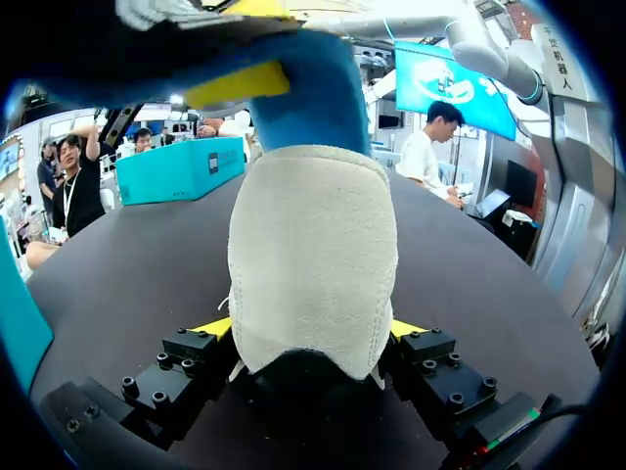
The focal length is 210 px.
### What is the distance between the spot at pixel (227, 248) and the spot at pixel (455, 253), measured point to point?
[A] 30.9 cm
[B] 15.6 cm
A

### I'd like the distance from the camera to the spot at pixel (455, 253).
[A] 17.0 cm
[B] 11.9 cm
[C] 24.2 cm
C

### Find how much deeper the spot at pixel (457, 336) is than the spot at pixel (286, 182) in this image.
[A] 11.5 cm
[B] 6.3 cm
B

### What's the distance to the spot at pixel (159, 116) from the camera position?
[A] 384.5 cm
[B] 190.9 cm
A

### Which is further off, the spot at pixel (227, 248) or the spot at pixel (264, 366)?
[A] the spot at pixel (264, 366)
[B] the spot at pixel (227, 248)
B

